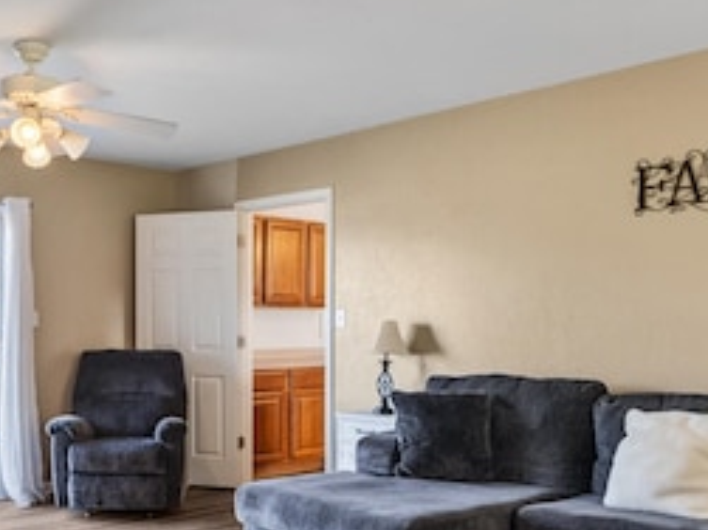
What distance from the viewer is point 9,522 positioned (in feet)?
15.6

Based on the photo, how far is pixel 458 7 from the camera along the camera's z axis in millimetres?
3586

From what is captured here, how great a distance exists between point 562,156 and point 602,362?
3.68 feet

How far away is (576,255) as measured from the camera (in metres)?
4.69

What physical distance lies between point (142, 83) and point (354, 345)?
90.0 inches

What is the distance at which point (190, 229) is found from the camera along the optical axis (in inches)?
246

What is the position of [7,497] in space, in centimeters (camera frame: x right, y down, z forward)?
(-247, 166, 537)

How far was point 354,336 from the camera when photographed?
18.4 ft

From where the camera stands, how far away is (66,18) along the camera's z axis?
10.9ft

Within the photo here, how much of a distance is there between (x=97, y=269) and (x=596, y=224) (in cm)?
357

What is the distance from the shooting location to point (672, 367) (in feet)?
14.3

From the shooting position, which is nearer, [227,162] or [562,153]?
[562,153]

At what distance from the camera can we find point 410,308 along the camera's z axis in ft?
17.4

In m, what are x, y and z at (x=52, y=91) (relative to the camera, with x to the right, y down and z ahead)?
(-1.30, -0.75, 3.39)

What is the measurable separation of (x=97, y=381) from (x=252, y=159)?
2066 mm

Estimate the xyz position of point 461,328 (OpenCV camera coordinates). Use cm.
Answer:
(59, 39, 508)

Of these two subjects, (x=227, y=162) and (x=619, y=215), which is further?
(x=227, y=162)

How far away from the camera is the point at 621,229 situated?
180 inches

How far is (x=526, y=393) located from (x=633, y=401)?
0.52m

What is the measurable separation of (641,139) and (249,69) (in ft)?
6.53

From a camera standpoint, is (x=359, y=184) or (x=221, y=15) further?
(x=359, y=184)

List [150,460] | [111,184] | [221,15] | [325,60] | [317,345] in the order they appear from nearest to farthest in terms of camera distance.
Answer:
[221,15] → [325,60] → [150,460] → [111,184] → [317,345]

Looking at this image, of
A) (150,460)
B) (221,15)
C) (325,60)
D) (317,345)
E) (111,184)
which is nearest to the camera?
(221,15)
